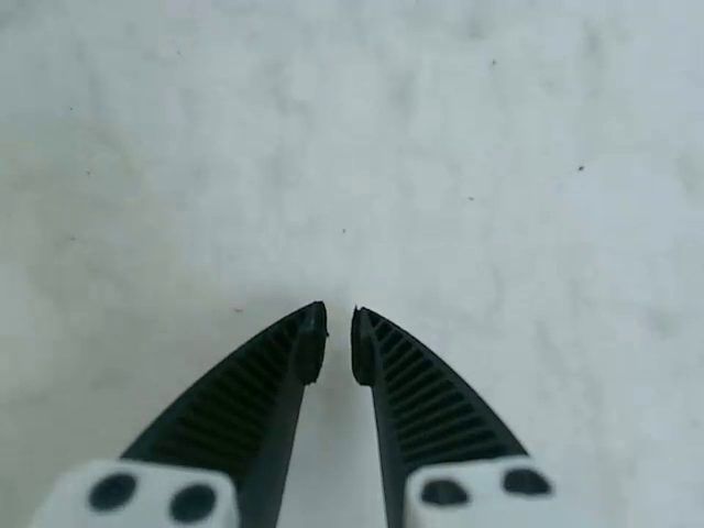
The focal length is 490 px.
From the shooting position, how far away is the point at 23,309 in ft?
0.517

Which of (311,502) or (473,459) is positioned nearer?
(473,459)

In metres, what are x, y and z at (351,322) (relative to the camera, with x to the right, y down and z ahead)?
(-0.003, 0.017, 0.145)

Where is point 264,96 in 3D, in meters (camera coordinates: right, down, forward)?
(-0.032, -0.055, 0.163)

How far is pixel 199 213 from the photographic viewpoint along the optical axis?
16.0 centimetres

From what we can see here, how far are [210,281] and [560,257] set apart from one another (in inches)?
4.28

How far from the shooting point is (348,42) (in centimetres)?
16.0

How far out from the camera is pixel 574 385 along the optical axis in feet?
0.484

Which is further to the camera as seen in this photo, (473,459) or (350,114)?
(350,114)

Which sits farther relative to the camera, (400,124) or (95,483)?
(400,124)

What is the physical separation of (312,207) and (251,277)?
30 millimetres

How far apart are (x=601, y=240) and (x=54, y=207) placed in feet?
0.569

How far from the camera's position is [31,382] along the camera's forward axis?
0.155 metres

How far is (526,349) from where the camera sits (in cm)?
14.9

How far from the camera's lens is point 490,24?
0.159 meters

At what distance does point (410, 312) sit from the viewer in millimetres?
152

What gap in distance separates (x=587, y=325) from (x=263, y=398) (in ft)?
0.330

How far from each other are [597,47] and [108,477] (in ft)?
0.565

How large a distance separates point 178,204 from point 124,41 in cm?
6.0

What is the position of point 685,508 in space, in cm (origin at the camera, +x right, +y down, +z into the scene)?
(9.4, 7.1, 14.3)

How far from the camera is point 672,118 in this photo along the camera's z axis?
0.154 m
